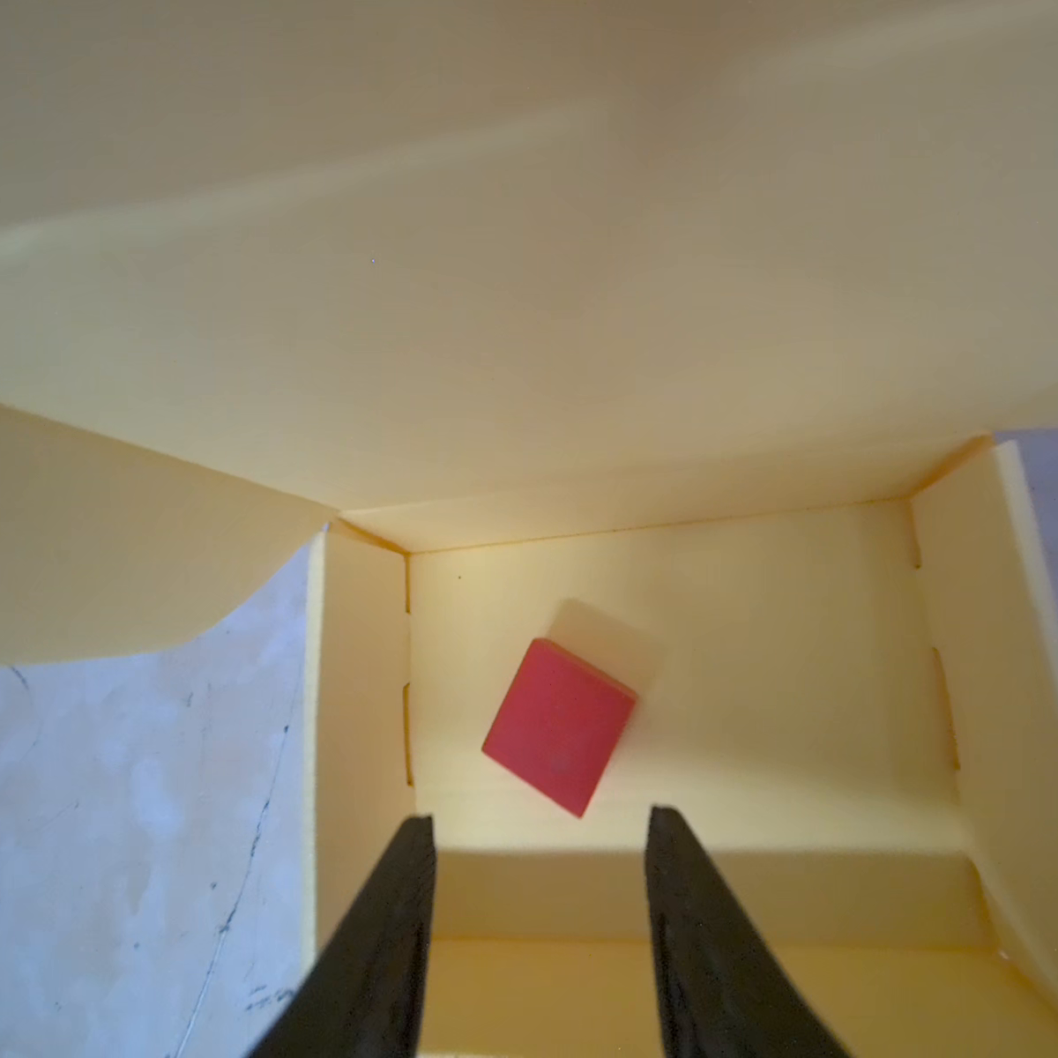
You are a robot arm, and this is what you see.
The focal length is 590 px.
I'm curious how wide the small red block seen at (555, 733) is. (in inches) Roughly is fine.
around 1 in
